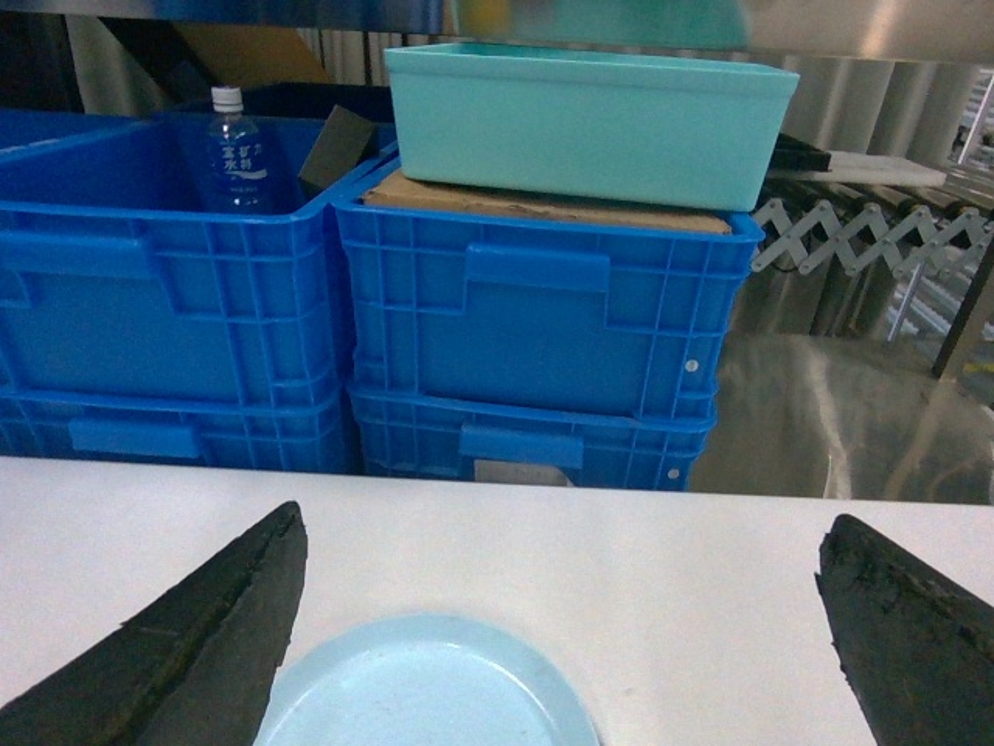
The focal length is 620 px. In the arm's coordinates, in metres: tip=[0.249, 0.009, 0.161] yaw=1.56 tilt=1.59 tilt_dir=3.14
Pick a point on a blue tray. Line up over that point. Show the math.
Blue tray: pixel (427, 684)
Where the gripper would land: below the image
Error right in the image: about -0.044 m
Error up in the image: about 0.149 m
Image right, in the arm's axes = (cos(yaw), sin(yaw)) = (cos(1.56), sin(1.56)) = (0.011, 1.000)
Image up, in the arm's axes = (-sin(yaw), cos(yaw)) = (-1.000, 0.011)
Move = error right * image right + error up * image up = -0.044 * (0.011, 1.000) + 0.149 * (-1.000, 0.011) = (-0.149, -0.042) m
New position = tip + move = (0.249, 0.009) + (-0.149, -0.042) = (0.100, -0.033) m
Distance to move = sqrt((-0.149)^2 + (-0.042)^2) = 0.155 m
Lined up before moving (within 0.02 m)? 0.155 >= 0.02, so no
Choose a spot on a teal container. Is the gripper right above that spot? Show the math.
Teal container: pixel (583, 117)
Where the gripper would land: below the image
Error right in the image: about 0.042 m
Error up in the image: about 0.440 m
Image right, in the arm's axes = (cos(yaw), sin(yaw)) = (cos(1.56), sin(1.56)) = (0.011, 1.000)
Image up, in the arm's axes = (-sin(yaw), cos(yaw)) = (-1.000, 0.011)
Move = error right * image right + error up * image up = 0.042 * (0.011, 1.000) + 0.440 * (-1.000, 0.011) = (-0.440, 0.047) m
New position = tip + move = (0.249, 0.009) + (-0.440, 0.047) = (-0.191, 0.056) m
Distance to move = sqrt((-0.440)^2 + 0.047^2) = 0.443 m
Lined up (within 0.02 m)? 0.443 >= 0.02, so no
